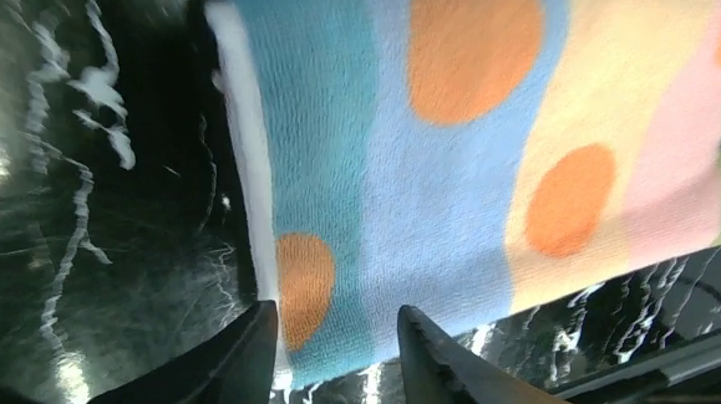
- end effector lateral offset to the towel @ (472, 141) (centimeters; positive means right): 4.2
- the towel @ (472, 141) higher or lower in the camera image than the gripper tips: higher
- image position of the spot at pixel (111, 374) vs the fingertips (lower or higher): lower
